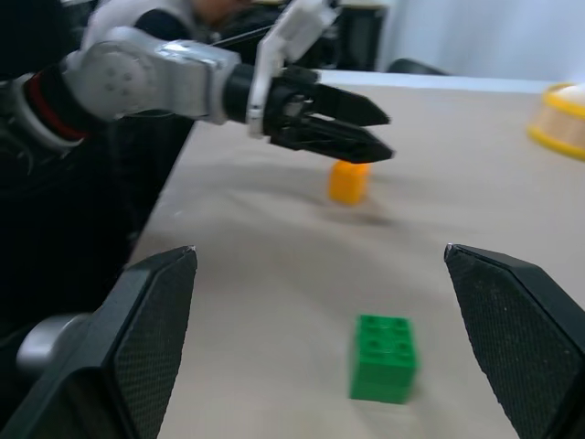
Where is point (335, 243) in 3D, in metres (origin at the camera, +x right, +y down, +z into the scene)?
(0.040, 0.020, 0.306)

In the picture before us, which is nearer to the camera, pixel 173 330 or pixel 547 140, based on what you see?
pixel 173 330

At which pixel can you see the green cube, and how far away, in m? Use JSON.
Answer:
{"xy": [384, 358], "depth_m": 0.177}

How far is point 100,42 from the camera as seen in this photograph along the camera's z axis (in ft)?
0.853

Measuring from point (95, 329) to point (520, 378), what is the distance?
0.263ft

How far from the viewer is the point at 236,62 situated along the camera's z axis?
0.279 m

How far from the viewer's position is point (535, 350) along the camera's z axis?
67 millimetres

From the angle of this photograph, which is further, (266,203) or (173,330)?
(266,203)

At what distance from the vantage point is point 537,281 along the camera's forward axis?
74 mm

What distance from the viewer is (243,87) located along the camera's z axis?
27.5 centimetres

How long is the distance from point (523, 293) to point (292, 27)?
0.813 ft

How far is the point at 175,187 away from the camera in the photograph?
374 mm

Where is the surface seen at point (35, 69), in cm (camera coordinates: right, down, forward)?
(-22.4, -13.3, 32.0)

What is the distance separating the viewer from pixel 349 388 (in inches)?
7.98

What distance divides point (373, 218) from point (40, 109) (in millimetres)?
288

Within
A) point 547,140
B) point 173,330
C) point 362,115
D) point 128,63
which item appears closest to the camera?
point 173,330

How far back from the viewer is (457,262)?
9.8 centimetres

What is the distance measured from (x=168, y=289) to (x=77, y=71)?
0.864ft
